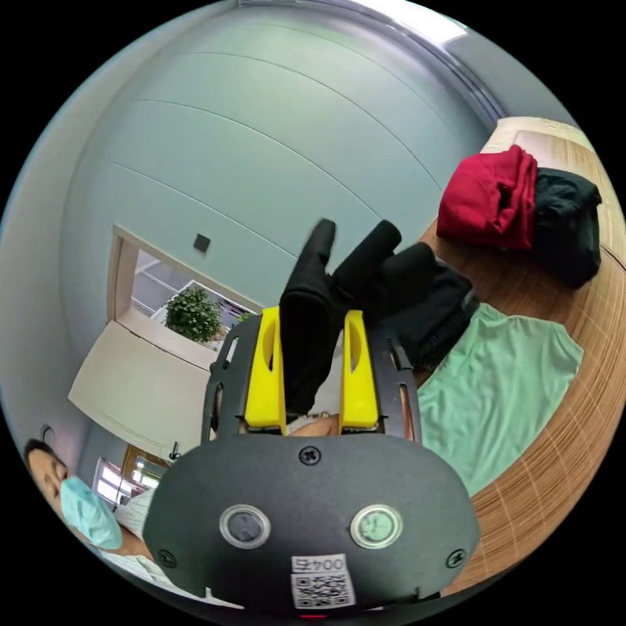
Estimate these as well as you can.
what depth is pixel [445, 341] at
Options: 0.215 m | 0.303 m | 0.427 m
0.303 m

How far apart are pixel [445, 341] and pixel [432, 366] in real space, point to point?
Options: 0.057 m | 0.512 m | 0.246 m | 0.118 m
0.057 m

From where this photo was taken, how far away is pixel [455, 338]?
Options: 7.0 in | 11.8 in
11.8 in

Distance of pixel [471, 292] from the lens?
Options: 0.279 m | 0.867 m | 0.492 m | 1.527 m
0.279 m

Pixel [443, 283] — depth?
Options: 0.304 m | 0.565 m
0.304 m

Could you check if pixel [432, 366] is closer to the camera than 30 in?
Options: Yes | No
Yes

